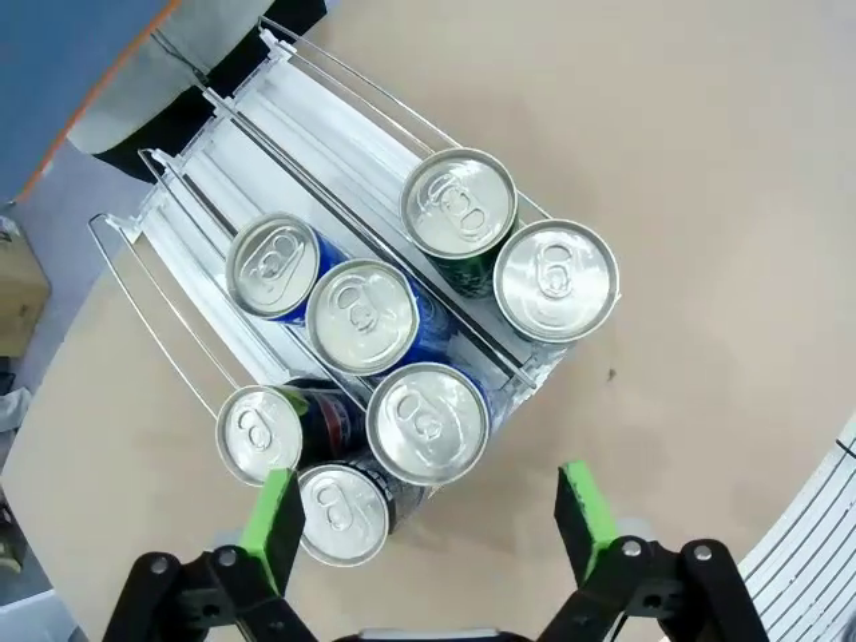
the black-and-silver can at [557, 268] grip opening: 2.1 in.
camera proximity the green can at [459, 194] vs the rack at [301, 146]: The green can.
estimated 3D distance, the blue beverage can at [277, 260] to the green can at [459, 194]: 3.6 in.
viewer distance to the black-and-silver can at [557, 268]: 7.7 in.
